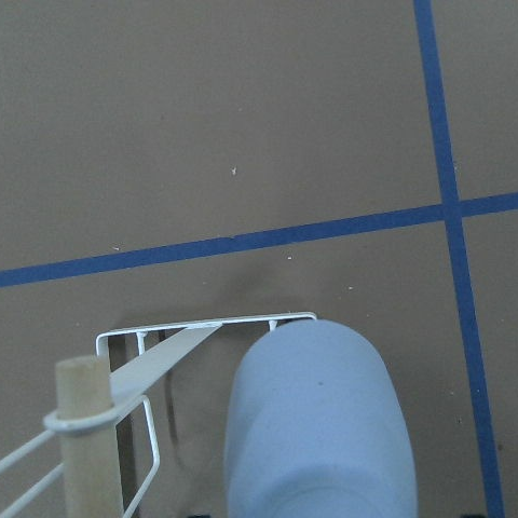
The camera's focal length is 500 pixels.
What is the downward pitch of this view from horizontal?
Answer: 83 degrees
